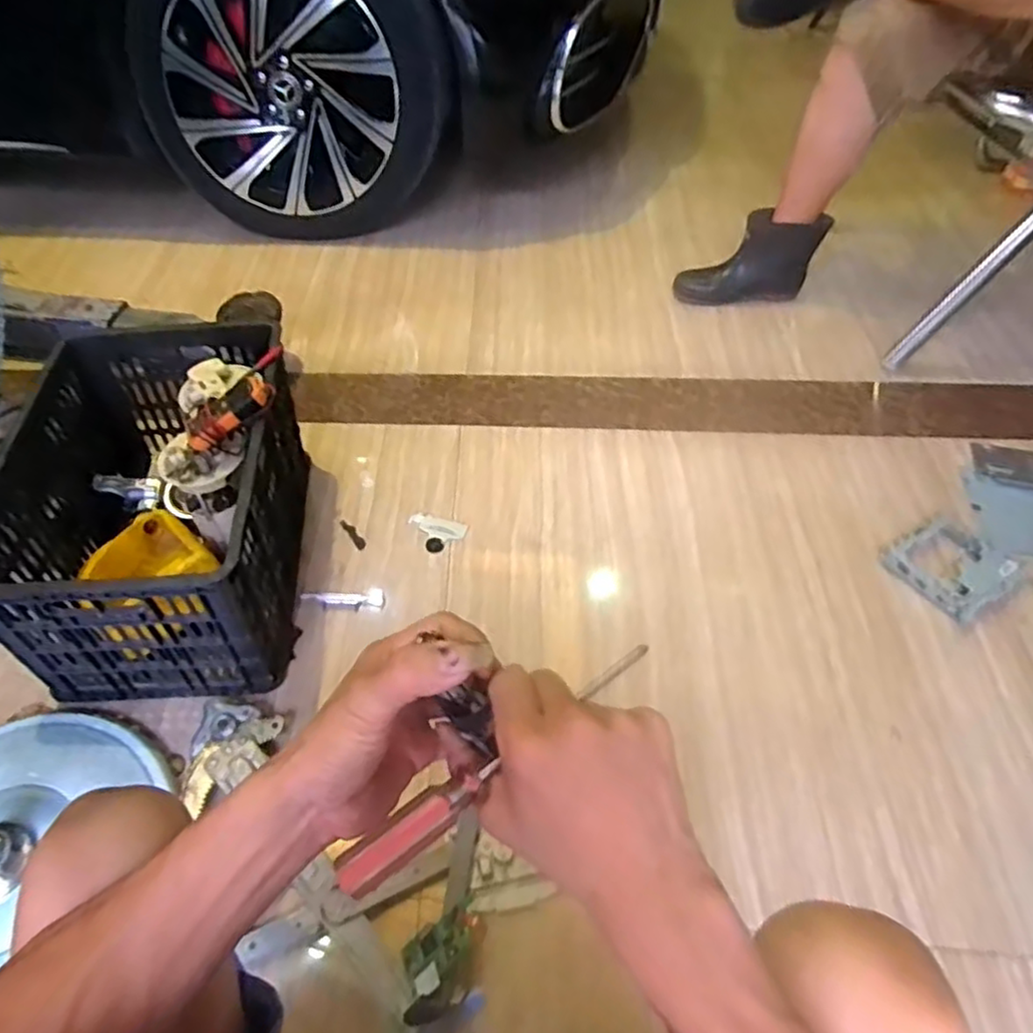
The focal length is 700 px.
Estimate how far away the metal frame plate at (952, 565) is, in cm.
101.4
